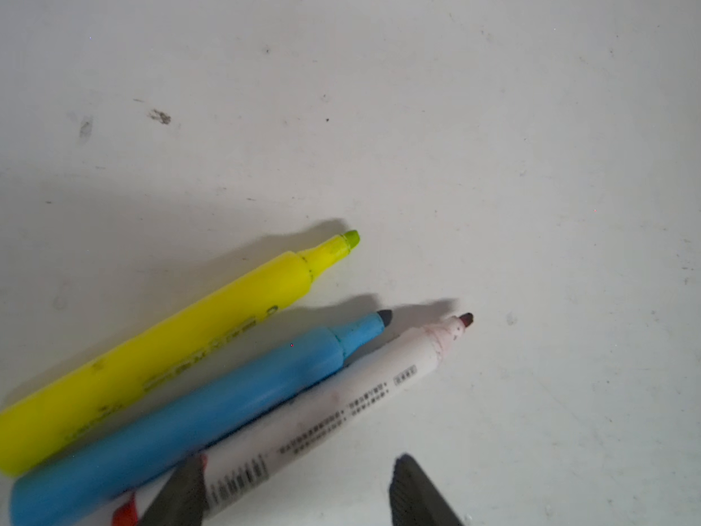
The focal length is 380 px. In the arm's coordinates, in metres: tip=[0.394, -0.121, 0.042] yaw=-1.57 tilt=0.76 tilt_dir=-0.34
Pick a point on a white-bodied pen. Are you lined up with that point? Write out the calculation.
White-bodied pen: at (247, 457)
Spot straight below the gripper: (275, 460)
Error right in the image ≈ -0.008 m
Error up in the image ≈ 0.001 m
Image right, in the arm's axes = (cos(yaw), sin(yaw)) = (cos(-1.57), sin(-1.57)) = (0.001, -1.000)
Image up, in the arm's axes = (-sin(yaw), cos(yaw)) = (1.000, 0.001)
Move = error right × image right + error up × image up = -0.008 × (0.001, -1.000) + 0.001 × (1.000, 0.001) = (0.001, 0.008) m
Goal = tip + move = (0.394, -0.121) + (0.001, 0.008) = (0.395, -0.113) m
Length of the move = √(0.001² + 0.008²) = 0.008 m
Lined up (within 0.02 m)? 0.008 < 0.02, so yes
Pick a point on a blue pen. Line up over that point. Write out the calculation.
Blue pen: at (66, 488)
Spot straight below the gripper: (275, 460)
Error right in the image ≈ -0.053 m
Error up in the image ≈ -0.003 m
Image right, in the arm's axes = (cos(yaw), sin(yaw)) = (cos(-1.57), sin(-1.57)) = (0.001, -1.000)
Image up, in the arm's axes = (-sin(yaw), cos(yaw)) = (1.000, 0.001)
Move = error right × image right + error up × image up = -0.053 × (0.001, -1.000) + (-0.003) × (1.000, 0.001) = (-0.003, 0.053) m
Goal = tip + move = (0.394, -0.121) + (-0.003, 0.053) = (0.391, -0.068) m
Length of the move = √((-0.003)² + 0.053²) = 0.053 m
Lined up already (within 0.02 m)? 0.053 ≥ 0.02, so no
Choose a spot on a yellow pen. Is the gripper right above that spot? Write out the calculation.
Yellow pen: at (31, 429)
Spot straight below the gripper: (275, 460)
Error right in the image ≈ -0.062 m
Error up in the image ≈ 0.010 m
Image right, in the arm's axes = (cos(yaw), sin(yaw)) = (cos(-1.57), sin(-1.57)) = (0.001, -1.000)
Image up, in the arm's axes = (-sin(yaw), cos(yaw)) = (1.000, 0.001)
Move = error right × image right + error up × image up = -0.062 × (0.001, -1.000) + 0.010 × (1.000, 0.001) = (0.010, 0.062) m
Goal = tip + move = (0.394, -0.121) + (0.010, 0.062) = (0.404, -0.059) m
Length of the move = √(0.010² + 0.062²) = 0.063 m
Lined up (within 0.02 m)? 0.063 ≥ 0.02, so no
